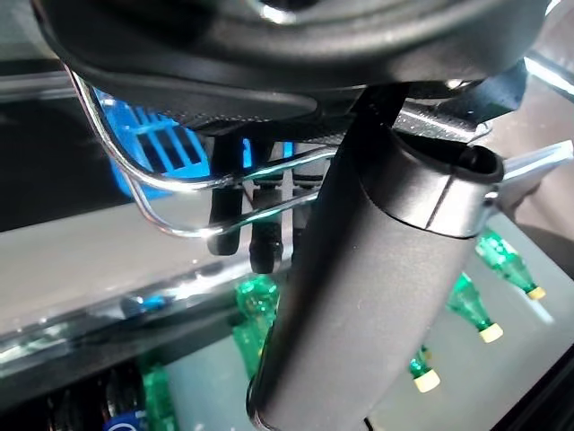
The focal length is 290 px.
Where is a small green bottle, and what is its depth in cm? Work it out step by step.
Pixel: (497, 253)
Endpoints: (500, 276), (519, 257)
Span in the image = sqrt((519 - 500)**2 + (276 - 257)**2) = 27 px
True span ~ 5.1 cm
Depth = focal length * true span / span in the image = 290 * 5.1 / 27 = 54.8 cm
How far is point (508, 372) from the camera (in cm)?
64.4
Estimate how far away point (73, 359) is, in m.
0.350
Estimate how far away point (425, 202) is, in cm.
6.1
